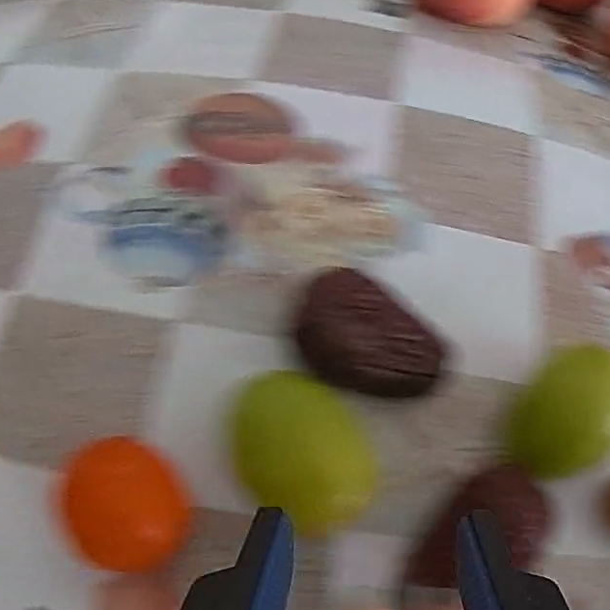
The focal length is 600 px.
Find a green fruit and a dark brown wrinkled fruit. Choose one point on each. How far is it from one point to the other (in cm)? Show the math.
Green fruit: pixel (575, 413), depth ≈ 17.5 cm
Dark brown wrinkled fruit: pixel (355, 335), depth ≈ 17.6 cm
Gap across the image ≈ 7.2 cm
Depth gap = 17.6 − 17.5 = 0.1 cm
Straight-line distance = √(gap across the image² + depth gap²) = √(7.2² + 0.1²) = 7.2 cm
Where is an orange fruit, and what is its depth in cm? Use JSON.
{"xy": [124, 509], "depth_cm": 14.3}
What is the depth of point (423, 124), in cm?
24.6
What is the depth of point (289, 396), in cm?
16.2
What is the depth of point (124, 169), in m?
0.216
